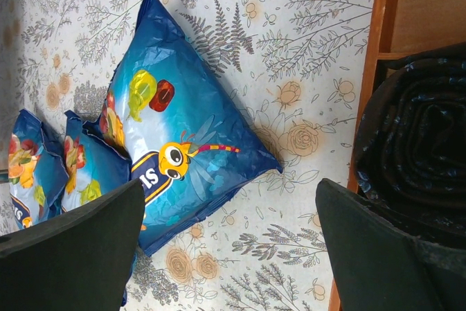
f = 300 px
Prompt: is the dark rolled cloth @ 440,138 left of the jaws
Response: No.

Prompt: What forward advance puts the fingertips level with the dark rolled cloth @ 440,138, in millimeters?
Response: 28 mm.

